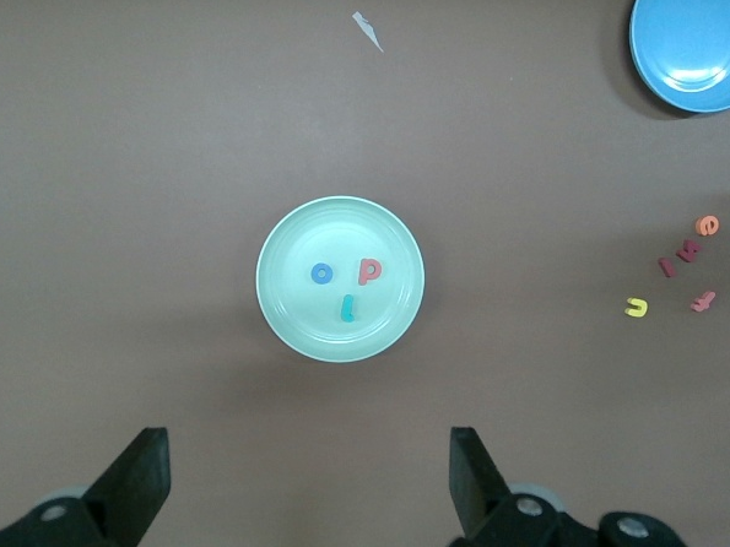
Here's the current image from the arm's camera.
1. What is the remaining forward travel for the fingers to reach the green plate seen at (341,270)? (in m)
about 0.417 metres
2. Which way is the green plate from the gripper, left or right?
right
